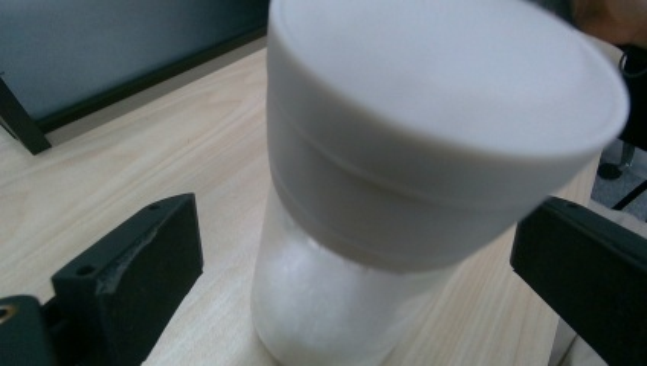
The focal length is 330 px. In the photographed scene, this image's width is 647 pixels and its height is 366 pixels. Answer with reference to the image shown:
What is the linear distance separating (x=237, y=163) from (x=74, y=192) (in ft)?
0.278

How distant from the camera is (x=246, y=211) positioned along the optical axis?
7.46 inches

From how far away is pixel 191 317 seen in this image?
5.84 inches

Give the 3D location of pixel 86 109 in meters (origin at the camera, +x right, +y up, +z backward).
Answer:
(-0.152, 0.047, -0.210)

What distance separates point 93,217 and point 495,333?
0.685 ft

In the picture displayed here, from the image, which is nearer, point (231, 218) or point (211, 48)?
point (231, 218)

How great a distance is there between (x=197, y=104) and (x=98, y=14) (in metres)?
0.139

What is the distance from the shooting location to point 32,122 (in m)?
0.188

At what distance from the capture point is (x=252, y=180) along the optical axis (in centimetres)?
19.7

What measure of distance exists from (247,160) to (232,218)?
39 mm

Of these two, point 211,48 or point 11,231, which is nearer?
point 11,231

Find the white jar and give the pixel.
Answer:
(397, 189)

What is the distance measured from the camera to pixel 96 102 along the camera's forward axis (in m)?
0.213

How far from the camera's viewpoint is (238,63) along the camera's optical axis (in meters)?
0.267

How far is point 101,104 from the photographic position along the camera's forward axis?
216mm

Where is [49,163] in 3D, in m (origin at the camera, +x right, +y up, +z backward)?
(-0.150, 0.011, -0.180)

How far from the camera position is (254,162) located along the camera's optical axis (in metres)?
0.205
